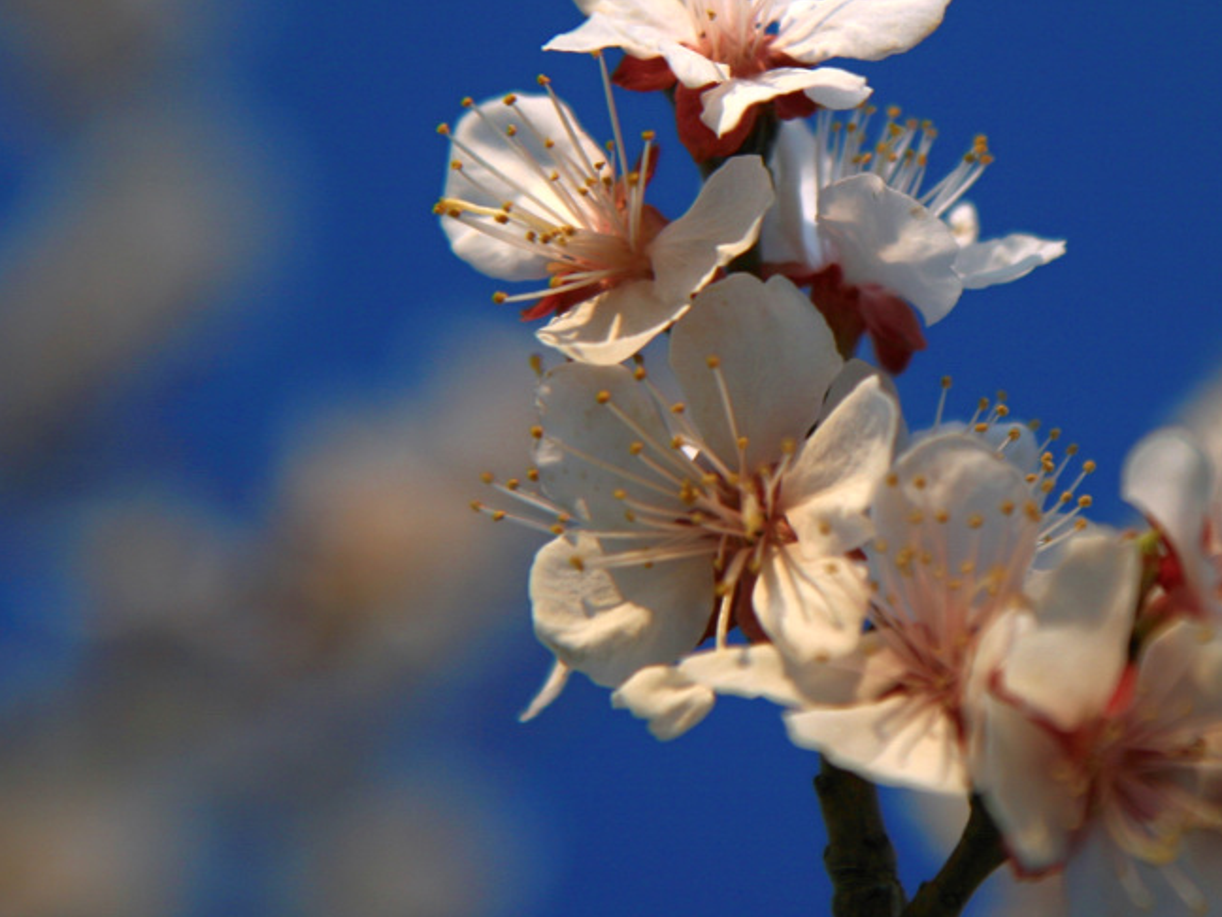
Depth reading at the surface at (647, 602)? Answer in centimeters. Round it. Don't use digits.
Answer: Fourteen centimetres.
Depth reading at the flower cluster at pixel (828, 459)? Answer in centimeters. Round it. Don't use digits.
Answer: Fourteen centimetres.
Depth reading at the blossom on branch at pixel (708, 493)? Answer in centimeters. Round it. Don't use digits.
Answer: Fourteen centimetres.
